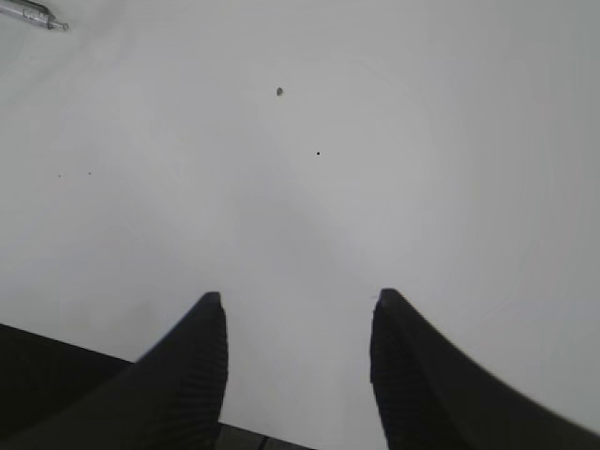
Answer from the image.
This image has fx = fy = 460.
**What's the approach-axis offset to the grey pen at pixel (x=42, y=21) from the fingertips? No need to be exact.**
About 28cm

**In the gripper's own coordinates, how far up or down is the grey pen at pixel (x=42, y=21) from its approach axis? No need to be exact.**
6cm up

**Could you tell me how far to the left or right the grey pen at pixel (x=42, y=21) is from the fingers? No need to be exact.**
19cm to the left

